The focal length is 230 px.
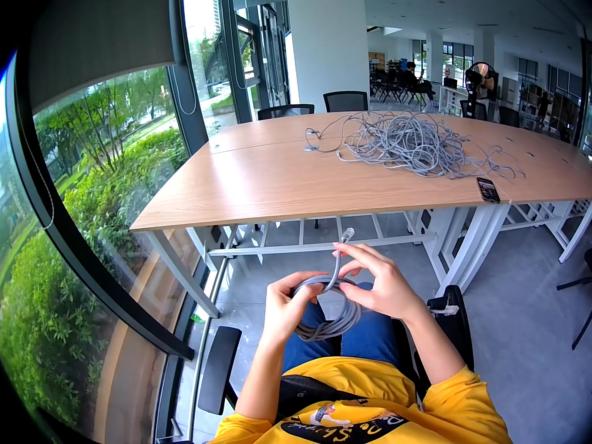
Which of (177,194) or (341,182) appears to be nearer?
(341,182)

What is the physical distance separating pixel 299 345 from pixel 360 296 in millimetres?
368

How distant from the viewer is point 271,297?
29.4 cm

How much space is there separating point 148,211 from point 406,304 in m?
0.907

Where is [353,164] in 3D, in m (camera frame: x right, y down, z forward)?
(0.215, -0.218, 0.821)

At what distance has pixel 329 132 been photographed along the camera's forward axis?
1.097 m

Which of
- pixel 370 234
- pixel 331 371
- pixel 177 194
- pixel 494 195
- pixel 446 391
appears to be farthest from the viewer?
pixel 370 234

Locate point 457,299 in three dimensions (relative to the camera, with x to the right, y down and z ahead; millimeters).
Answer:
(419, 205, 463)

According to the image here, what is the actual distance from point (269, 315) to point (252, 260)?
1.478 meters

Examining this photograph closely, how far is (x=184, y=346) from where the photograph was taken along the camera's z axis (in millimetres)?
1001

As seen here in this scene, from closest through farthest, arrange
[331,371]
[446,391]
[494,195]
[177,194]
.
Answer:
[446,391] < [331,371] < [494,195] < [177,194]

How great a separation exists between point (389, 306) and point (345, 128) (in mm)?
921

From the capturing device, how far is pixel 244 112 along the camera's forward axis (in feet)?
7.761

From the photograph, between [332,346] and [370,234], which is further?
[370,234]

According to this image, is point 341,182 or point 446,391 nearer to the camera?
point 446,391

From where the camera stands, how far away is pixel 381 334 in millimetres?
519

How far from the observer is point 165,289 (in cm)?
130.9

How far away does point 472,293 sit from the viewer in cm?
101.8

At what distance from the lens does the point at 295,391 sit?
1.188 feet

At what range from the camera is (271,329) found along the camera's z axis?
282 millimetres

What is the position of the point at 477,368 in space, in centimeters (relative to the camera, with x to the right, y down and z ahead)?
(87.7, 74.3, 68.1)

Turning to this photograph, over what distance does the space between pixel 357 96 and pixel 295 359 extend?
2436 millimetres

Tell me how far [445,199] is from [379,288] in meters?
0.513
